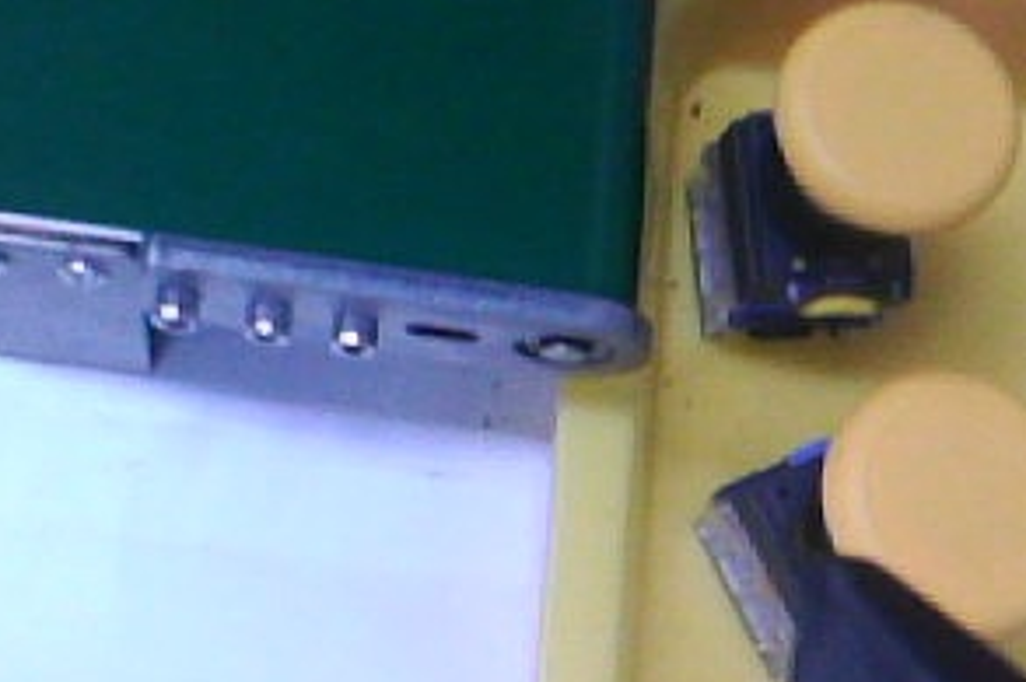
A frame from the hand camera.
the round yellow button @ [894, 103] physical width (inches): 1.5
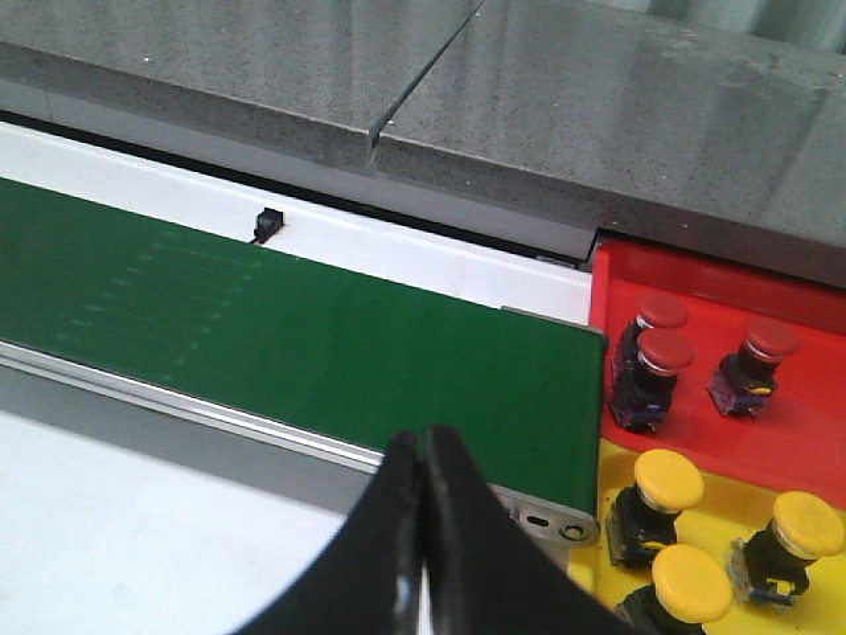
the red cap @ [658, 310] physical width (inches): 1.4
